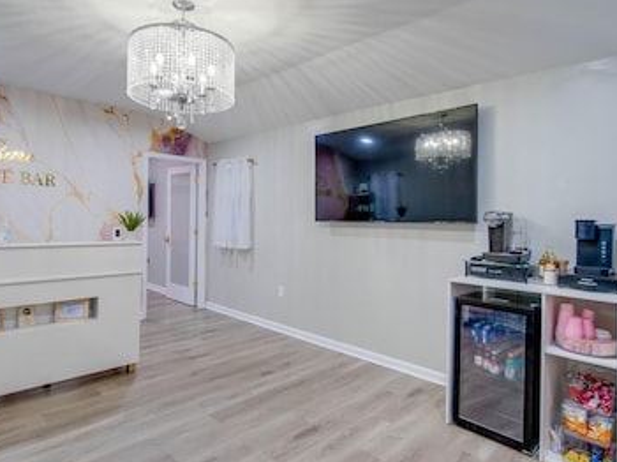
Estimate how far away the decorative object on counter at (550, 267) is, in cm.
246.1
